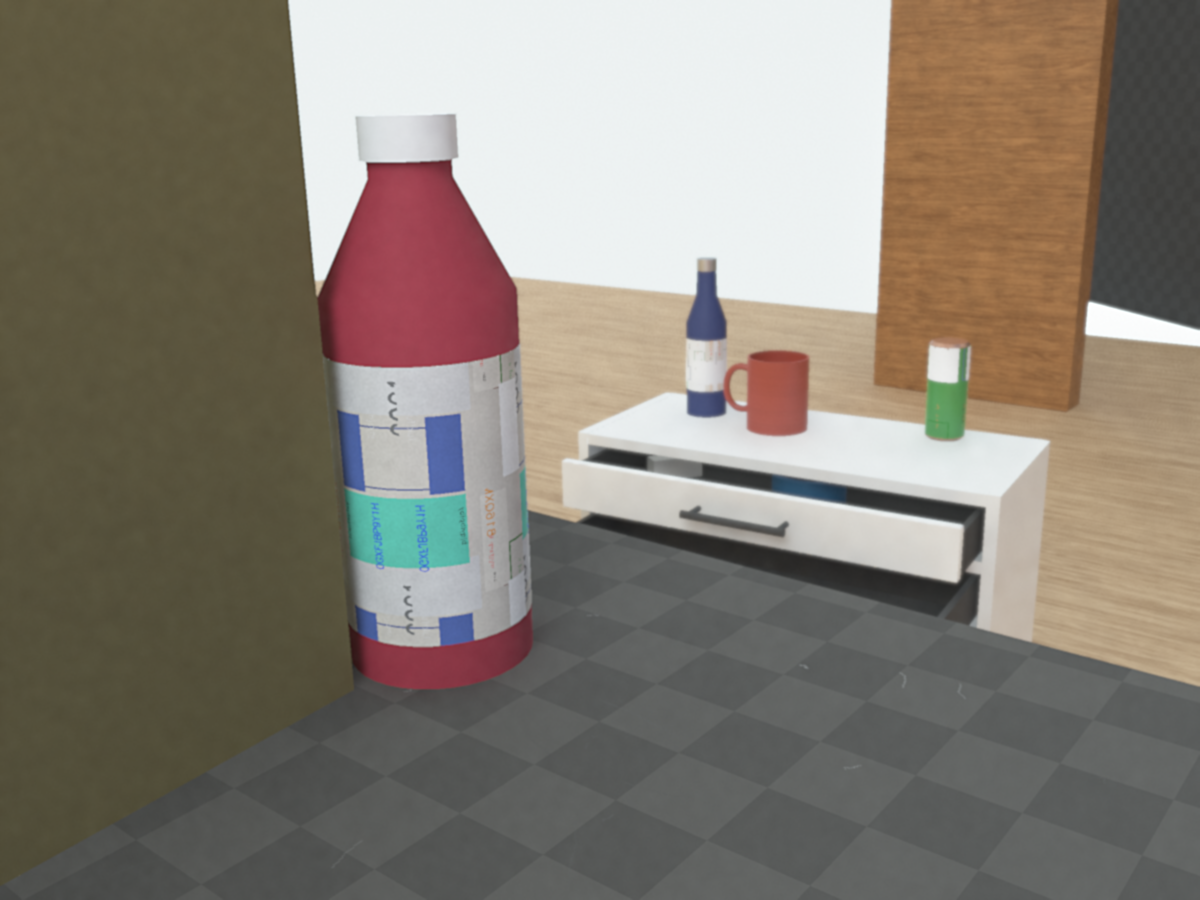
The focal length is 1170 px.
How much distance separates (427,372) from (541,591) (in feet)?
0.424

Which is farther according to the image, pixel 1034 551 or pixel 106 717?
pixel 1034 551

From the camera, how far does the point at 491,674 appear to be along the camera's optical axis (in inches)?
14.77

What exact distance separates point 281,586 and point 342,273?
9.3 centimetres

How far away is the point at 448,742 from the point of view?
1.111 feet

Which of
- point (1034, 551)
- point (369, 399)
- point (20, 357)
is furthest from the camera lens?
point (1034, 551)

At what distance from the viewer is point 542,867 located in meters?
0.282

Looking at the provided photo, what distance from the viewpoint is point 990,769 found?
318 millimetres

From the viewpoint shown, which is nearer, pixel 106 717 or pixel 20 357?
pixel 20 357

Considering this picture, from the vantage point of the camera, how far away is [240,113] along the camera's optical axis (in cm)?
30.4

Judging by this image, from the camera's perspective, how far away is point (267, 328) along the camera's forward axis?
12.65 inches

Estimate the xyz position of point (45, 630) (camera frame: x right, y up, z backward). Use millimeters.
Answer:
(-133, -43, -280)

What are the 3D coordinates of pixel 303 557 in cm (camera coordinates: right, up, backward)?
(-8.8, -3.2, -34.4)

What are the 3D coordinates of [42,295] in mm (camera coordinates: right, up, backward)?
(-128, 35, -267)

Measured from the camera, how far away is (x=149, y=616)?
0.997 ft

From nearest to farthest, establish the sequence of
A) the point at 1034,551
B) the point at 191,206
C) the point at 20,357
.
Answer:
the point at 20,357 → the point at 191,206 → the point at 1034,551

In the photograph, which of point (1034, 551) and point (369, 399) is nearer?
point (369, 399)

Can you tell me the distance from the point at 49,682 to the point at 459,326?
14.3 centimetres

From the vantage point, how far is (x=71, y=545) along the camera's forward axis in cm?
28.3

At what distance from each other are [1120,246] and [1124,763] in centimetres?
500.5

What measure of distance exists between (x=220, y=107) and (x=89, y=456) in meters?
0.095

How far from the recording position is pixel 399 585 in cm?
36.0

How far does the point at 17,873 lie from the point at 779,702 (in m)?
0.211
